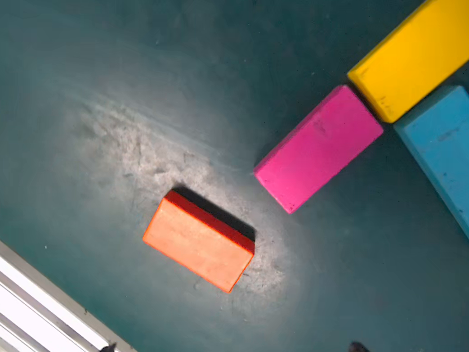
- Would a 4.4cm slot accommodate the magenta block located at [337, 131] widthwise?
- Yes.
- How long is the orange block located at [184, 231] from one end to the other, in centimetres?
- 5.9cm.
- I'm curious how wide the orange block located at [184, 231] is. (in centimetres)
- 3.2cm.
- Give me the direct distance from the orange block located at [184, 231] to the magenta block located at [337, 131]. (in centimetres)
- 9.5cm.
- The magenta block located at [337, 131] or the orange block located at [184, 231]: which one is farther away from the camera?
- The orange block.
